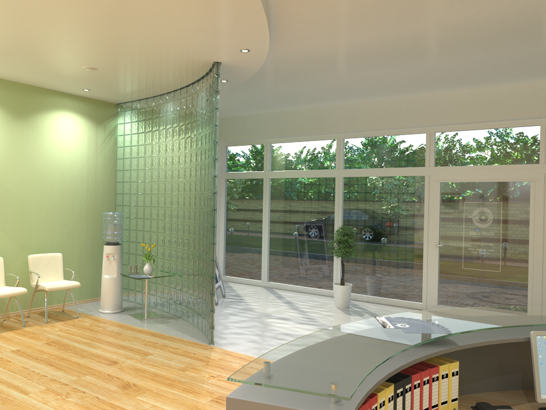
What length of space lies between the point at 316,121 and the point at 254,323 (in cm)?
403

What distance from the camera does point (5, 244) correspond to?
6.68 m

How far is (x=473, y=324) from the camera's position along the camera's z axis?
2250 millimetres

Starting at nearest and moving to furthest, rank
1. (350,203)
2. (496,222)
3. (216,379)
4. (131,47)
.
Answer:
(216,379), (131,47), (496,222), (350,203)

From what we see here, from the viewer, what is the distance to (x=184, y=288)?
22.2ft

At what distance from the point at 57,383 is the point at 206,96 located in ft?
12.1

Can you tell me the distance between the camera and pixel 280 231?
9406 millimetres

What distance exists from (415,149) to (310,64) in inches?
107

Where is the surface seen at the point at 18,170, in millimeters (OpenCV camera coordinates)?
(-3670, -503, 6816)

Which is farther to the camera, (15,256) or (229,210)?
(229,210)

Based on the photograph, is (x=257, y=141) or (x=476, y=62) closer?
(x=476, y=62)

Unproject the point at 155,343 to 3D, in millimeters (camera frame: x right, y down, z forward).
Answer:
(-1391, 1645, 5621)

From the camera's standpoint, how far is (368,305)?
800 centimetres

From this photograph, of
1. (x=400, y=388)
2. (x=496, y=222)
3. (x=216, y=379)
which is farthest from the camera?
(x=496, y=222)

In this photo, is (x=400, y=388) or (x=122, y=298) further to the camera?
(x=122, y=298)

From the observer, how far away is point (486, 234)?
723 centimetres

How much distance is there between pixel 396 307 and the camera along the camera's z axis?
7.88 metres

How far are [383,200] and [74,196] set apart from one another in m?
5.12

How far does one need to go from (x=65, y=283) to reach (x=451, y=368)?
5.89 metres

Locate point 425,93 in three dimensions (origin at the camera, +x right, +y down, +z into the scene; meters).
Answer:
(2.43, -1.78, 7.54)

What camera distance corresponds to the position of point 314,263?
8.95 metres

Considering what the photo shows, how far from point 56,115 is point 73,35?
2.82m

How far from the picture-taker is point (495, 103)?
7.06 metres
